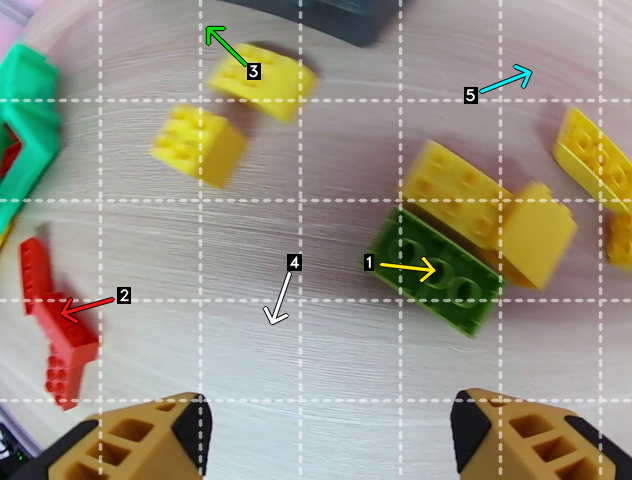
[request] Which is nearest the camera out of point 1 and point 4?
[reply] Point 1.
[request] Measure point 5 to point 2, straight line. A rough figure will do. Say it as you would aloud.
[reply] Fifteen inches.
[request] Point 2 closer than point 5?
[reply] No.
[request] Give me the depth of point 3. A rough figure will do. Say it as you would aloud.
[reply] Seven inches.
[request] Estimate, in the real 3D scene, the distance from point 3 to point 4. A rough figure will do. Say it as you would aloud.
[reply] Eight inches.
